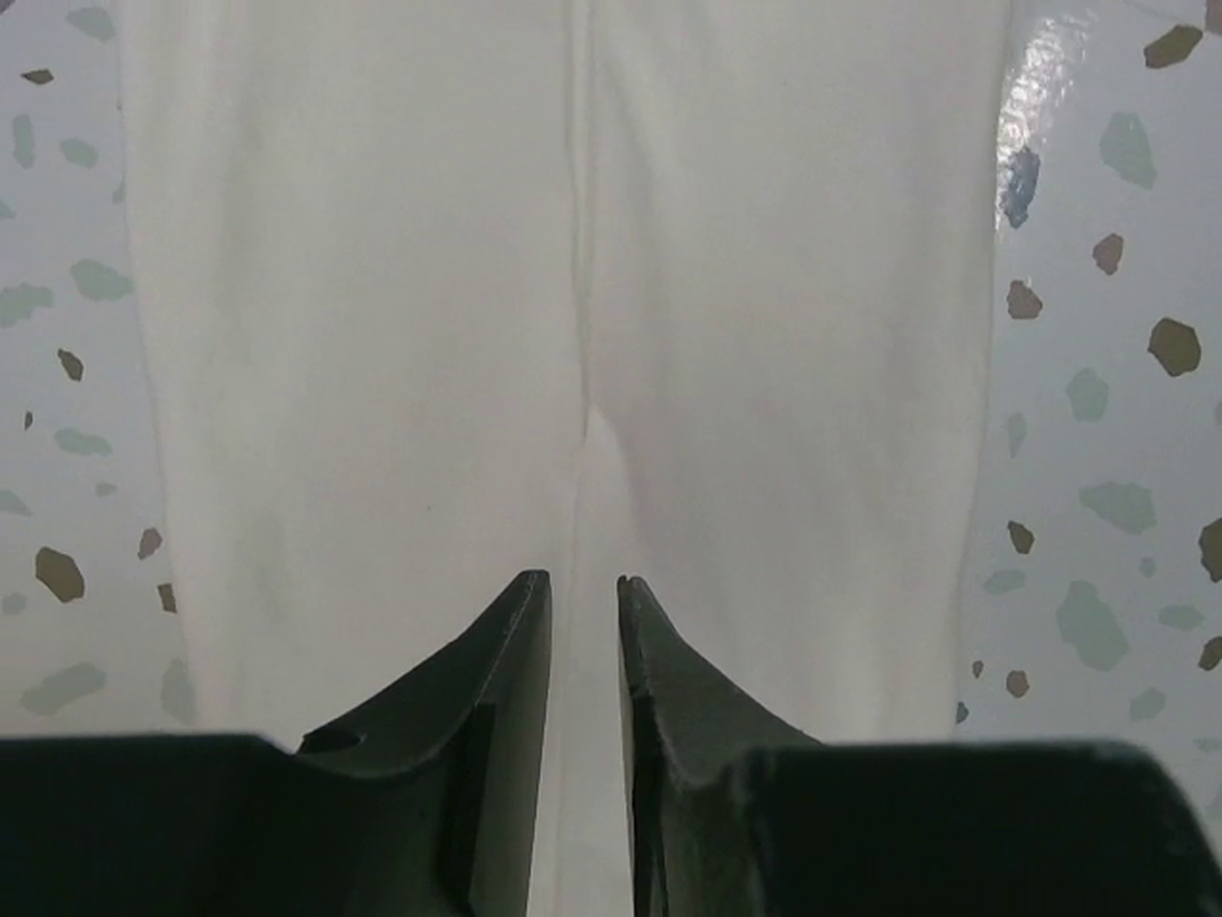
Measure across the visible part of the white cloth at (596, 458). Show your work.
Physical span ≈ 23.9 cm
Edges: (163, 458), (976, 458)
Span in pixels = 976 - 163 = 813 px
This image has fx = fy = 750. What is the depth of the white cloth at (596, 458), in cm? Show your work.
Depth = focal length × physical span / span in pixels = 750 × 23.9 / 813 = 22.0 cm
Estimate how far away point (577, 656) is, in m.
0.224
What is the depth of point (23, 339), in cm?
22.2
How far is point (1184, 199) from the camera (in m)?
0.191
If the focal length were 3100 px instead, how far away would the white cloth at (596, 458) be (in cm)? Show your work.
Depth = focal length × physical span / span in pixels = 3100 × 23.9 / 813 = 91.1 cm
